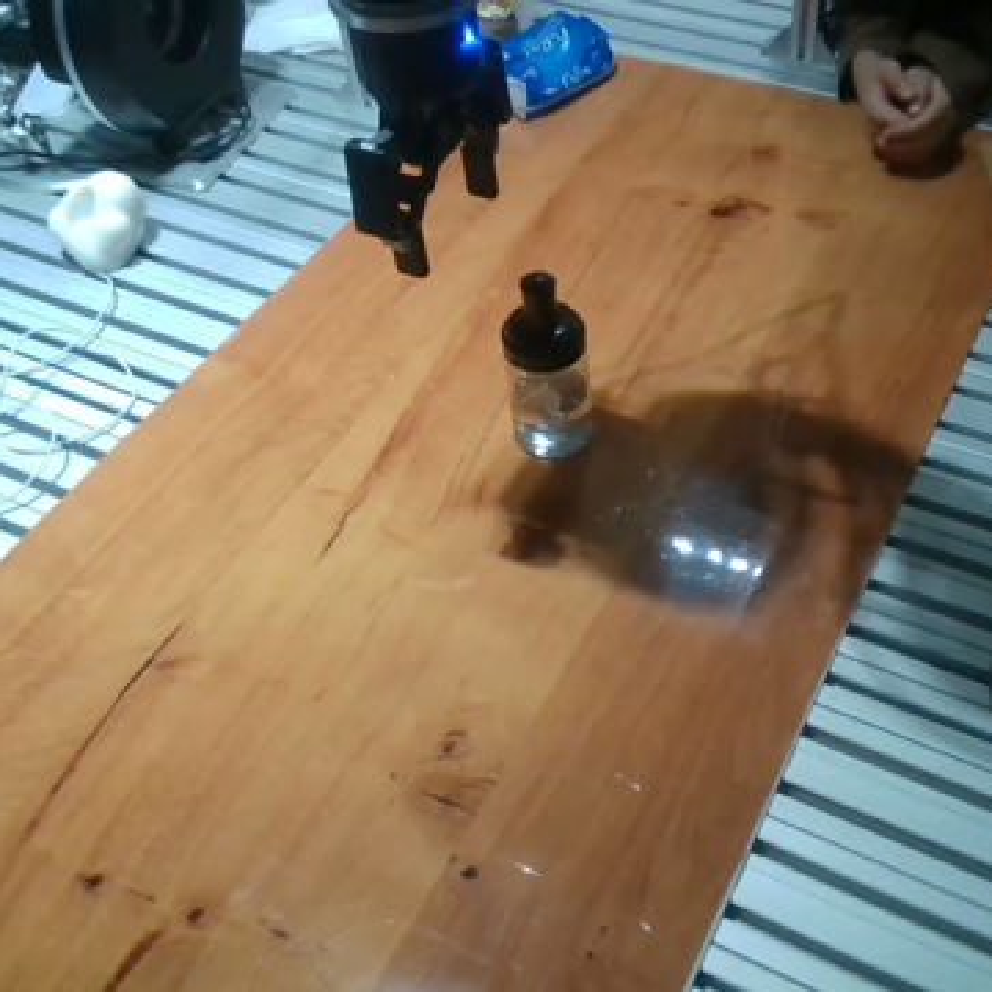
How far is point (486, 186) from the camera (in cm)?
85.6
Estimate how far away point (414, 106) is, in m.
0.74
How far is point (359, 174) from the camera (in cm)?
73.7
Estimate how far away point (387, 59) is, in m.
0.71
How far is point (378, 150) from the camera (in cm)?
72.2
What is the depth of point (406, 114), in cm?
73.6
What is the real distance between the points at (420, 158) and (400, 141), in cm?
2.2
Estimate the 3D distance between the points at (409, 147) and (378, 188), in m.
0.03
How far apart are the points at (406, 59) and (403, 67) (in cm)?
0.6
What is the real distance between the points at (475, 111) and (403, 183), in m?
0.07
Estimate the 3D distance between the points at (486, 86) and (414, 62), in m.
0.11
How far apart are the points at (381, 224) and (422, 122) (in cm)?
6.5
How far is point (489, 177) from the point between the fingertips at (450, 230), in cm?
4.6
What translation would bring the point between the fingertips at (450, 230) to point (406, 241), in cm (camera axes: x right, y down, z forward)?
-2.0, 1.9, -5.7
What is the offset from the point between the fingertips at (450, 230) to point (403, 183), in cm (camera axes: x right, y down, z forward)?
-1.9, -1.3, -7.2
